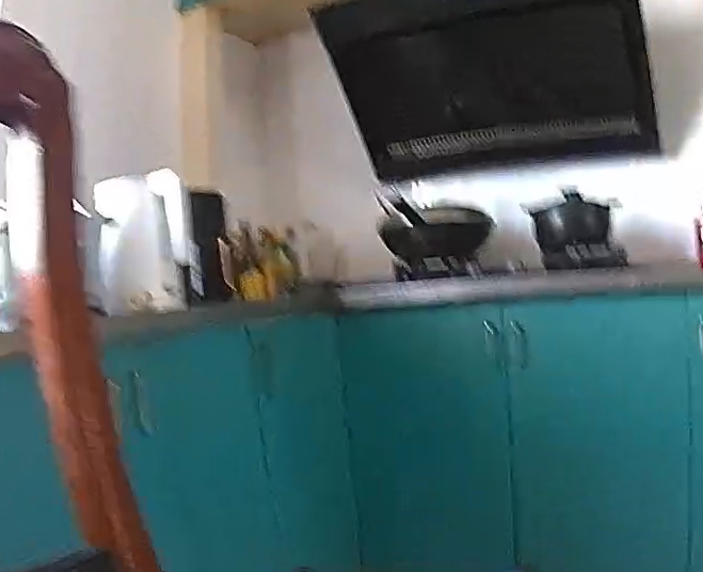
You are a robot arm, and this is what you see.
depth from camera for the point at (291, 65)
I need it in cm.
About 236 cm.
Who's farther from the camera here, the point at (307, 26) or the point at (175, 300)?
The point at (307, 26).
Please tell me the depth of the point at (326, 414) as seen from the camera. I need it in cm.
About 162 cm.
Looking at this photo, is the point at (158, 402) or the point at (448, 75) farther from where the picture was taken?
The point at (448, 75).
